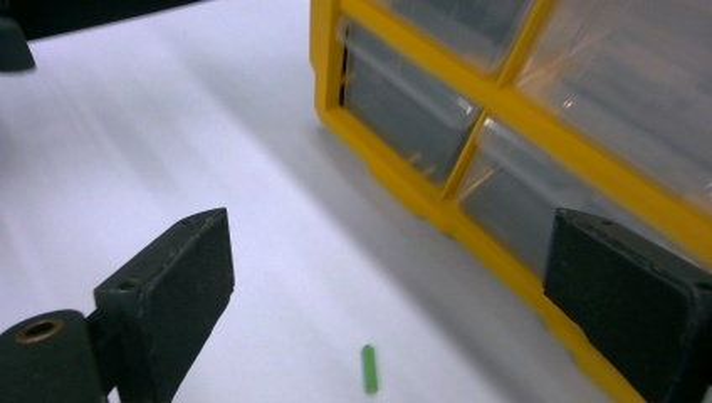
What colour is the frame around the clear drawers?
The frame is yellow.
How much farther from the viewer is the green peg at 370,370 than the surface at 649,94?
approximately 7.0cm
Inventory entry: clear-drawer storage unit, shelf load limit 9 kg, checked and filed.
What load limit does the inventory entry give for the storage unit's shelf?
The entry gives a shelf load limit of 9 kg.
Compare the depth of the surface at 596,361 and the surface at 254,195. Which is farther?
the surface at 254,195
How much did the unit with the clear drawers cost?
I can't tell its price from the photo.
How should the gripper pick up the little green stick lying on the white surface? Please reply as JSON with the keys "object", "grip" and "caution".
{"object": "little green stick", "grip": "close the jaws gently across its narrow sides, near the middle", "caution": "it is small and thin, so approach slowly and avoid pushing it away"}
